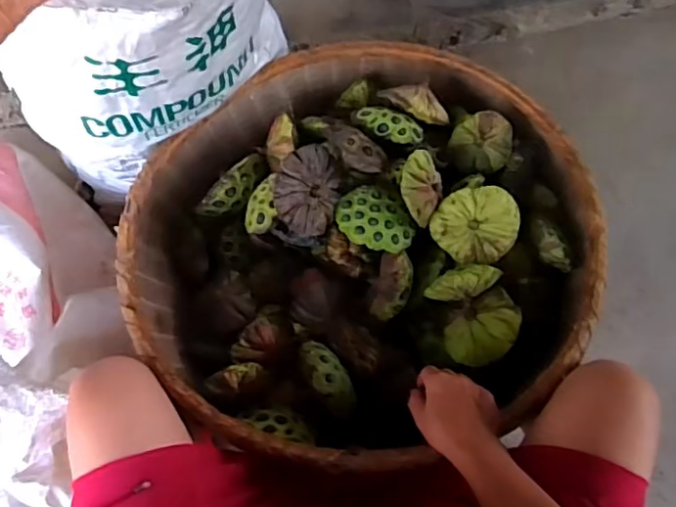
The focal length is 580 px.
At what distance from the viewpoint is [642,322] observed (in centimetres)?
106.0

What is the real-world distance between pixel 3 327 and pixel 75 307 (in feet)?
0.509

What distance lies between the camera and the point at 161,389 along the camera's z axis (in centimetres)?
62.1

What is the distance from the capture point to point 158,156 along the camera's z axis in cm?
76.9

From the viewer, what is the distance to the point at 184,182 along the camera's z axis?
0.857 meters

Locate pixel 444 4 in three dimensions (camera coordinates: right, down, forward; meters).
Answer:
(0.220, -0.513, 1.187)

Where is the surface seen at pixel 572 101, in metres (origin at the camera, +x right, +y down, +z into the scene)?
(0.477, -0.309, 1.171)

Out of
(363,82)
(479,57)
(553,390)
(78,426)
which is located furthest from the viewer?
(479,57)

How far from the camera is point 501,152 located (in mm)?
800

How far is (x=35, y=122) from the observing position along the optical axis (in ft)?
2.433

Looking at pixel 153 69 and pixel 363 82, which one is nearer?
pixel 153 69

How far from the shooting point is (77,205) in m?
1.040

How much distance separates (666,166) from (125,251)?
108.3 cm

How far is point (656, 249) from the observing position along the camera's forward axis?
1040 millimetres

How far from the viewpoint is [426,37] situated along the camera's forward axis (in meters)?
1.231

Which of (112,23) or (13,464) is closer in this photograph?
(112,23)

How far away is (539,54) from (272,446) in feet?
3.257

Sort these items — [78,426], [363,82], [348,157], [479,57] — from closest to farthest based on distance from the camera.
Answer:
[78,426] < [348,157] < [363,82] < [479,57]

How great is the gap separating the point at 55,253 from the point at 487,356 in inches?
29.81

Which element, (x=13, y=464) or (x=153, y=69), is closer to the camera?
(x=153, y=69)

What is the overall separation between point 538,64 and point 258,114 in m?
0.642

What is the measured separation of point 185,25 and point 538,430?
0.529 meters

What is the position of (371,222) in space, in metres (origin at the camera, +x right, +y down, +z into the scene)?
(0.043, -0.040, 0.739)
